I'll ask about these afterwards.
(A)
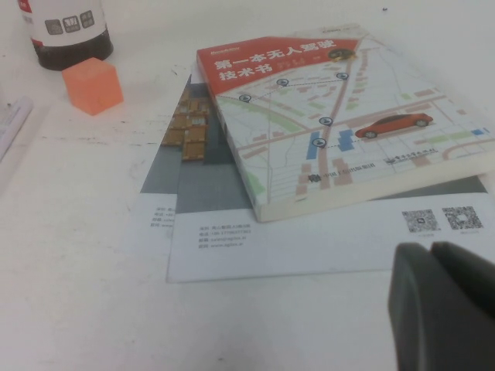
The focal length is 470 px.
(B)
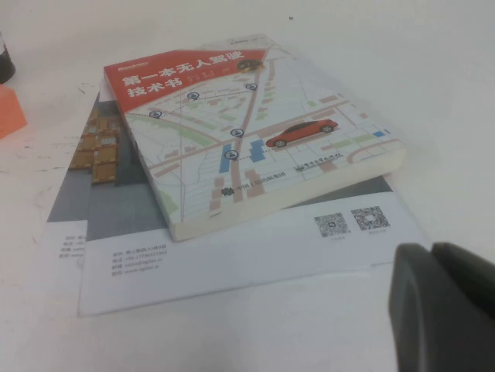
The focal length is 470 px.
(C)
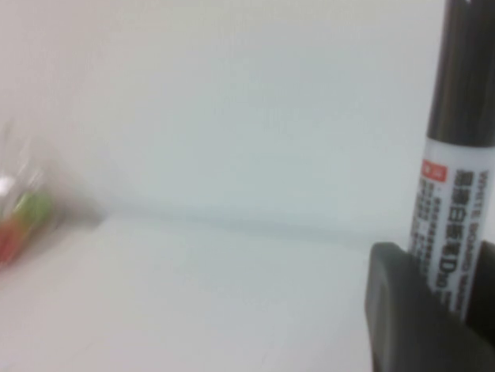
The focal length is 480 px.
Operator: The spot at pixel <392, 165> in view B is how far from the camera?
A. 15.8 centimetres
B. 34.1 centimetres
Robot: B
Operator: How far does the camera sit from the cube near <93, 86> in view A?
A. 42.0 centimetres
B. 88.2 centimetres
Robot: A
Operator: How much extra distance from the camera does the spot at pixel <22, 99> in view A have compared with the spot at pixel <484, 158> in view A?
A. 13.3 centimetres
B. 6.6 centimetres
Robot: A
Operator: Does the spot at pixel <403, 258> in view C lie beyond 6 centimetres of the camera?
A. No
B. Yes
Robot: B
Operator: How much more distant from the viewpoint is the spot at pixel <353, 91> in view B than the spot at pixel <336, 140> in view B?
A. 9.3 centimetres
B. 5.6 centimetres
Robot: A
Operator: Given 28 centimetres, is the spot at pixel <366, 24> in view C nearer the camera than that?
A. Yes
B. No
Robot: B
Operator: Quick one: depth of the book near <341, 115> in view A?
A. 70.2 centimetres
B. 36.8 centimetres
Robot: B
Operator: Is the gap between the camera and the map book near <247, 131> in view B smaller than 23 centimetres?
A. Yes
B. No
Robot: B
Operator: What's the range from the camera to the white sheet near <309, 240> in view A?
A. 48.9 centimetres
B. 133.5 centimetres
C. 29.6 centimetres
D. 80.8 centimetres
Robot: C
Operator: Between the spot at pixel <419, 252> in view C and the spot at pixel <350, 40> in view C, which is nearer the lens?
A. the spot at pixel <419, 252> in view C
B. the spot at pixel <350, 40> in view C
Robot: A
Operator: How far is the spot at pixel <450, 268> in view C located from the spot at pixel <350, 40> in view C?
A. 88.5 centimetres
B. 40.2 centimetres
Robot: B
